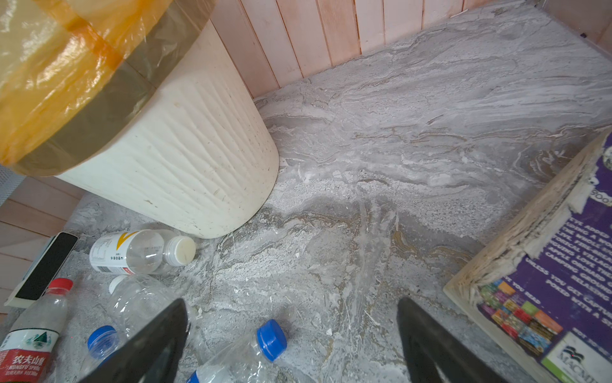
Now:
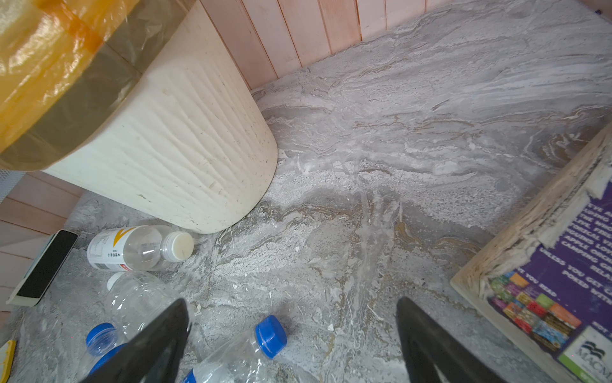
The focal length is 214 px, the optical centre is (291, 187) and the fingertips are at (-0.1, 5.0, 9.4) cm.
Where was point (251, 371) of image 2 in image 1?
[252, 374]
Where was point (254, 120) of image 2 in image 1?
[258, 129]
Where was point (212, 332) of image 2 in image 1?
[213, 336]
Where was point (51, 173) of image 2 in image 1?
[63, 178]
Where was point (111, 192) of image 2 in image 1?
[119, 198]
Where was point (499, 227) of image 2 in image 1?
[489, 238]
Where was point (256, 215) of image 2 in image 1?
[258, 222]
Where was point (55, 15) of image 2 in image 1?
[82, 36]
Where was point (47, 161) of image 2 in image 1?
[62, 167]
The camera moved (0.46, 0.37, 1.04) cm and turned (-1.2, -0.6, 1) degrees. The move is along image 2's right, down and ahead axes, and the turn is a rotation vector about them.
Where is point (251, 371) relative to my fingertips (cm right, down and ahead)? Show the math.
Match in image 1: (252, 374)
Lens distortion: small
Without the rotation = (252, 374) rotated by (1.2, 0.6, -1) degrees = (258, 367)
Shift in x = 258 - 251 = 7 px, too small to triangulate
Depth ≈ 21.2 cm
Right of the camera ≈ -3.8 cm
Down from the camera ≈ 17.1 cm
Offset = (right, down, depth) - fingertips = (-3.8, 17.1, 21.2) - (-0.1, 5.0, 9.4) = (-3.7, 12.1, 11.8) cm
Would closing now pinch that exact spot? no
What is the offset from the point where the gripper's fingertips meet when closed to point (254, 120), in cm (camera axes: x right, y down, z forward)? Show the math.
Match in image 1: (258, 129)
Lens distortion: small
Without the rotation = (258, 129) rotated by (1.2, 0.6, -1) degrees = (259, 125)
Shift in x = 259 - 254 = 5 px, too small to triangulate
Depth ≈ 29.6 cm
Right of the camera ≈ -5.0 cm
Down from the camera ≈ -8.7 cm
Offset = (right, down, depth) - fingertips = (-5.0, -8.7, 29.6) - (-0.1, 5.0, 9.4) = (-4.9, -13.7, 20.2) cm
Would closing now pinch that exact spot? no
